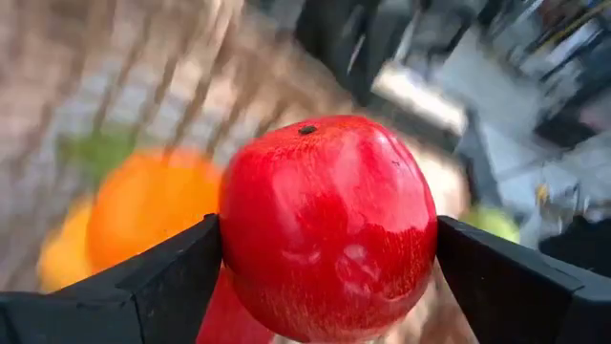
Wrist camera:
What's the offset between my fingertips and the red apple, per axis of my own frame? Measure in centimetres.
0.4 centimetres to the left; 1.5 centimetres up; 2.5 centimetres back

